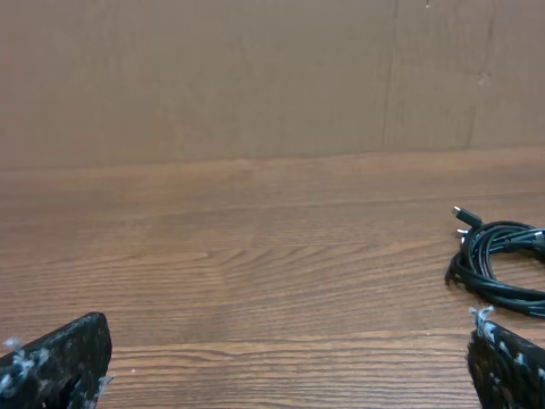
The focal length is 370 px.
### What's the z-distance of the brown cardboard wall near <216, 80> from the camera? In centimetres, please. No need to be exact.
57cm.

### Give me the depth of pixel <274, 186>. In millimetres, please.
532mm.

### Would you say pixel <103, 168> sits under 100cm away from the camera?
Yes.

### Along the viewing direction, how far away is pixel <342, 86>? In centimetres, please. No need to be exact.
57cm.

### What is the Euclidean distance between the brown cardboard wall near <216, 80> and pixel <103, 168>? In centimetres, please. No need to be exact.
24cm.

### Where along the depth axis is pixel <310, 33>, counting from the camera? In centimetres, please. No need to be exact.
53cm.

